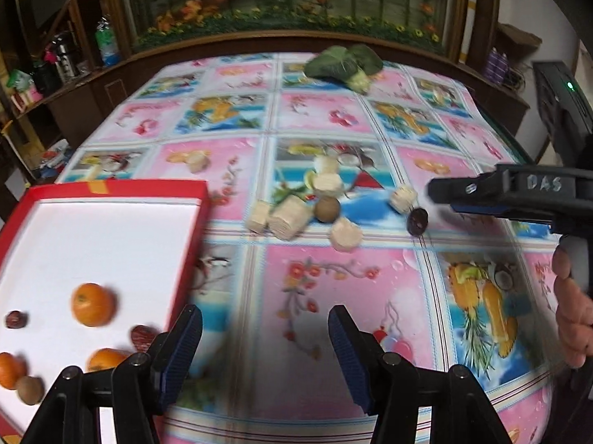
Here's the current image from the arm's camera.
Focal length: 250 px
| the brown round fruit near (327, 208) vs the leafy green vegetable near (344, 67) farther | The leafy green vegetable. |
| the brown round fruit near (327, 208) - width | 0.9 inches. |
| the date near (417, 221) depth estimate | 7.3 inches. |
